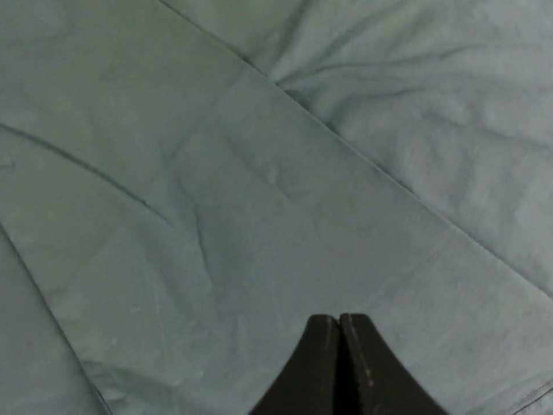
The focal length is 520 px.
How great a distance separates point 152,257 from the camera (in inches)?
11.66

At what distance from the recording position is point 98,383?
27.9 cm

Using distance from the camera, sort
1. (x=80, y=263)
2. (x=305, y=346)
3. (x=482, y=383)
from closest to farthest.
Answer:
(x=305, y=346) → (x=482, y=383) → (x=80, y=263)

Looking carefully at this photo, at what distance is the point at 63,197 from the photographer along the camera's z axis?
12.11 inches

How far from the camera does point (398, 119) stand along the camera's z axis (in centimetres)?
29.8

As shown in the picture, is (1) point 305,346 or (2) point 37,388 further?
(2) point 37,388

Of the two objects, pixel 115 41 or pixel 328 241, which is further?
pixel 115 41

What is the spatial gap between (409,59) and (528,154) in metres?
0.088

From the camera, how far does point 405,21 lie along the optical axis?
0.306 metres

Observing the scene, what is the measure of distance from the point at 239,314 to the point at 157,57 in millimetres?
155

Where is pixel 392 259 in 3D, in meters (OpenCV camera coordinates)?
(0.065, 0.029, 0.287)

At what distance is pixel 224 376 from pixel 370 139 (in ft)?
0.506

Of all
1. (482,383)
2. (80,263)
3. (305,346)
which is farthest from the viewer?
(80,263)

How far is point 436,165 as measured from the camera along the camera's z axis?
0.292 m

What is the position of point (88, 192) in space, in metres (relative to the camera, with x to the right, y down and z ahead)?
(-0.105, -0.008, 0.307)

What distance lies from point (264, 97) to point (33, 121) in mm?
134

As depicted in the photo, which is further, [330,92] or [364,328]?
[330,92]

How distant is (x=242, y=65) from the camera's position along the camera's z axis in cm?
30.7

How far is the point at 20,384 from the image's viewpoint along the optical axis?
0.293m

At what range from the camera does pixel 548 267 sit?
0.279 metres

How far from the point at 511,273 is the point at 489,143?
7.5 centimetres

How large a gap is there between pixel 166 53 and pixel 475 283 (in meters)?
0.219

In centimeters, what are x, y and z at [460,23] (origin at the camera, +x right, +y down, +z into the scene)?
(10.9, -10.9, 30.4)
